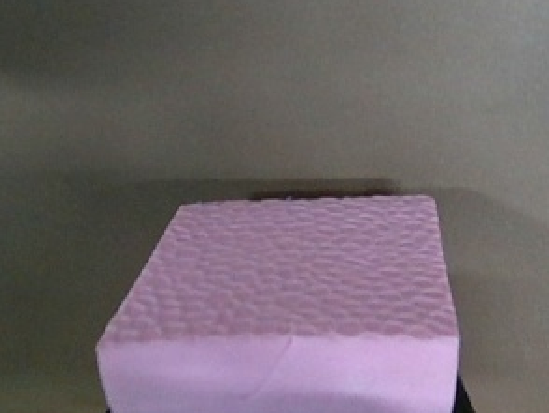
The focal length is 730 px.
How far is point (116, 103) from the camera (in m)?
0.193
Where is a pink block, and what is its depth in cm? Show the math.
Position in the image: (279, 352)
Edge pixels: (102, 379), (456, 373)
Size in pixels = √((456 - 102)² + (379 - 373)²) = 354 px
Real size ≈ 5.7 cm
Depth = focal length × real size / size in pixels = 730 × 5.7 / 354 = 11.8 cm
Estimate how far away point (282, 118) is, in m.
0.188
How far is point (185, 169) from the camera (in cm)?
19.4
